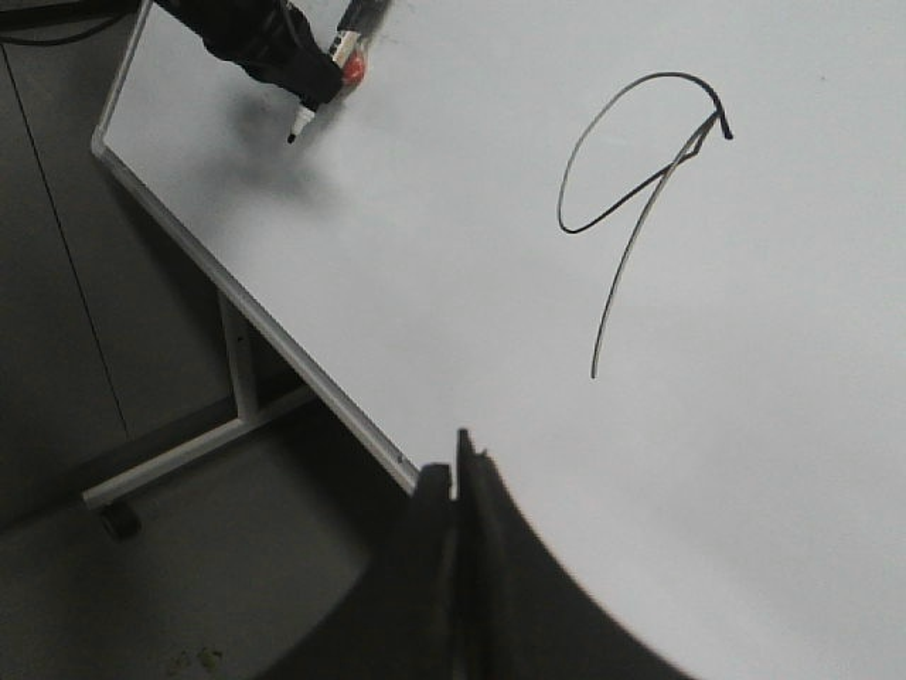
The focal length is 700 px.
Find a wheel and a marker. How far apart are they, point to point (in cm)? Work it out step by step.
Wheel: pixel (121, 520), depth ≈ 118.3 cm
Marker: pixel (344, 50), depth ≈ 52.7 cm
Gap in the image plane ≈ 71.5 cm
Depth gap = 118.3 − 52.7 = 65.6 cm
Straight-line distance = √(gap in the image plane² + depth gap²) = √(71.5² + 65.6²) = 97.0 cm
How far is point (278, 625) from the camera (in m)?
1.105
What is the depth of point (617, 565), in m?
0.390
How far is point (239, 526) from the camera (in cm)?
122.9
